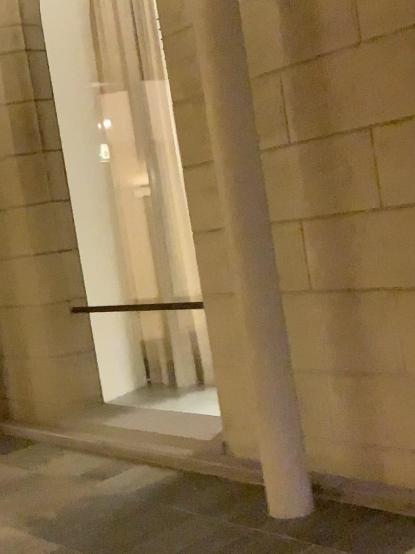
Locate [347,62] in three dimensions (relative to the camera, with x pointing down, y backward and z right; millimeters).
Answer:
(-1021, -3923, 666)

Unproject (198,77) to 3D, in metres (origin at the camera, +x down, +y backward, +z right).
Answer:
(-1.10, -4.50, -0.05)

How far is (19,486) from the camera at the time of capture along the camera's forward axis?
15.9ft

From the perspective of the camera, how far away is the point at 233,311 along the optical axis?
4.65 m

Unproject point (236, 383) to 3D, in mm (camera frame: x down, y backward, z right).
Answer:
(621, -4774, 169)

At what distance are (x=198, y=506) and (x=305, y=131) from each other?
1.98 metres

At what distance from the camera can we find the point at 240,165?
3.75 m

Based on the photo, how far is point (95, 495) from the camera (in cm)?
452

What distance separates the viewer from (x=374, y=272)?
4.02m

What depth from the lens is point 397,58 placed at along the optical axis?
3733mm

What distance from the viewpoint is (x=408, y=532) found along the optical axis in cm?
354

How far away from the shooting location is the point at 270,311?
3753mm

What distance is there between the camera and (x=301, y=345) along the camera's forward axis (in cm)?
443
